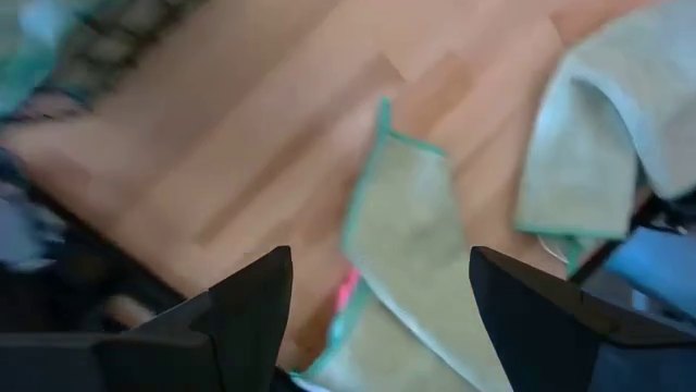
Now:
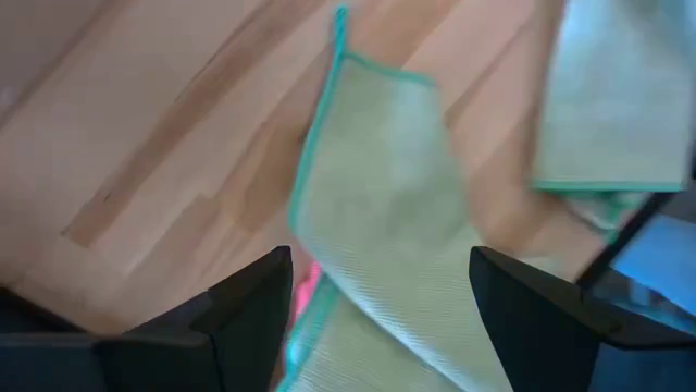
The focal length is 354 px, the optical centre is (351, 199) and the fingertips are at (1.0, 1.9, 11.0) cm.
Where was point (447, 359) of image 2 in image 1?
[444, 346]
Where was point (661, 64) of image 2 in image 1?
[607, 150]
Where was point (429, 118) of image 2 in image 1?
[441, 176]
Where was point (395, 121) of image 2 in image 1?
[417, 177]
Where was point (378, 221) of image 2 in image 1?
[402, 244]
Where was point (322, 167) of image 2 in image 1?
[367, 203]
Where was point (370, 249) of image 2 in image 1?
[395, 263]
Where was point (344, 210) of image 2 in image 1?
[378, 236]
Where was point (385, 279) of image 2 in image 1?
[404, 285]
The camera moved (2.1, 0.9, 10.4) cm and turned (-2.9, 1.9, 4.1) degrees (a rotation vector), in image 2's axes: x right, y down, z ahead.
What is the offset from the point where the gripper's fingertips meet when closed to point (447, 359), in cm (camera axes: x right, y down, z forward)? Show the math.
Same point in image 1: (444, 346)
Lens distortion: small
With the camera's turn undone = (444, 346) rotated by (2.9, -1.9, -4.1) degrees = (439, 318)
Shift in y = 318 − 359 = -41 px
Pixels from centre = 318 − 199 = 119 px
Depth = (focal length × move down − pixels from centre × move ahead) ÷ shift = (354 × 0.9 − 119 × 10.4) ÷ (-41) = (318.6 − 1237.6) ÷ (-41) = -919 ÷ (-41) = 22.4 cm
Right of the camera ≈ 6.2 cm
Down from the camera ≈ 10.3 cm
From the fingertips = (right, down, depth) − fingertips = (6.2, 10.3, 22.4) − (1.0, 1.9, 11.0) = (5.2, 8.4, 11.4) cm
Between the fingers? no
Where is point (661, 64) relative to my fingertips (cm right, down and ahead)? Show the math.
Same point in image 1: (607, 150)
Lens distortion: small
With the camera's turn undone = (607, 150) rotated by (2.9, -1.9, -4.1) degrees = (587, 115)
Shift in x = 587 − 661 = -74 px
Pixels from centre = 587 − 351 = 236 px
Depth = (focal length × move right − pixels from centre × move ahead) ÷ shift = (354 × 2.1 − 236 × 10.4) ÷ (-74) = (743.4 − 2454.4) ÷ (-74) = -1711 ÷ (-74) = 23.1 cm
Right of the camera ≈ 20.6 cm
Down from the camera ≈ -8.9 cm
From the fingertips = (right, down, depth) − fingertips = (20.6, -8.9, 23.1) − (1.0, 1.9, 11.0) = (19.6, -10.8, 12.1) cm
Between the fingers? no
